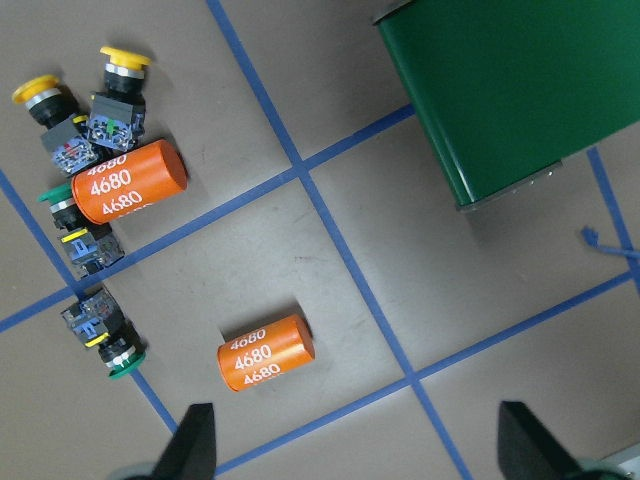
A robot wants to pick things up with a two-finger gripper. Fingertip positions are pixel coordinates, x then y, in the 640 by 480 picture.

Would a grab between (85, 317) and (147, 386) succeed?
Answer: No

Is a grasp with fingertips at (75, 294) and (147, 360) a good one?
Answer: Yes

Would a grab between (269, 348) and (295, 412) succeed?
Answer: No

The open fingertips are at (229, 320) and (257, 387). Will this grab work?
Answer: Yes

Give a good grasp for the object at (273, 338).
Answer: [[250, 307], [290, 377]]

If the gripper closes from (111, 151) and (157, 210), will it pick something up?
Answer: Yes

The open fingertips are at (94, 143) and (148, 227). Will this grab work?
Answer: Yes

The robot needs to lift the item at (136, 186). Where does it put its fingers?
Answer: [[117, 144], [153, 216]]

